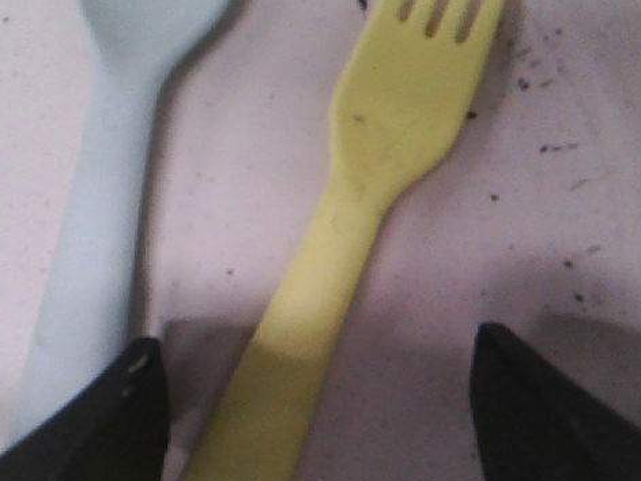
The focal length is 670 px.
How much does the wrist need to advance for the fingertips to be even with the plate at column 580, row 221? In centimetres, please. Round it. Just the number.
2
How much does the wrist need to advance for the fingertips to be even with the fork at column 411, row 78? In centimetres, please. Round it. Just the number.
3
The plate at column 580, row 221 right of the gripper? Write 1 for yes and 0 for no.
1
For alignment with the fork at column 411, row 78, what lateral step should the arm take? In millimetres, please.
15 right
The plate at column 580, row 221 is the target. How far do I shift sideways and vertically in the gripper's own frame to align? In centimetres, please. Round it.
5 right and 2 up
